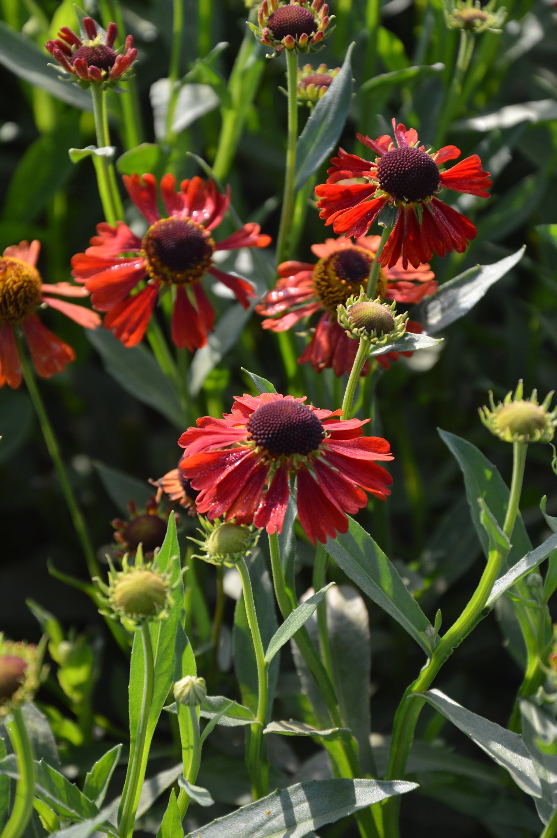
Say which is more distant from the camera: the narrow green leaf at [324, 124] or the flower head at [282, 454]. Answer: the narrow green leaf
What's the z-distance of the flower disc at [286, 428] from the camera? Answer in centimeters. Answer: about 30.1cm
Which of the closed bud with green scales at [371, 320] and the yellow flower center at [345, 276] is at the greater distance from the camera? Answer: the yellow flower center
Estimate how far from the lens the surface at [458, 19] is. Answer in centimeters. Answer: about 39.8cm
Estimate the distance between the camera and the surface at [120, 576]. Answer in centimeters. Answer: about 28.3cm
How far from the flower disc at [286, 428] is the narrow green leaf at [324, 124]? Answer in centimeters. Answer: about 11.3cm
So how far is the flower head at [282, 454] from the closed bud with green scales at [371, 320]? Answer in centimeters. Answer: about 3.9cm
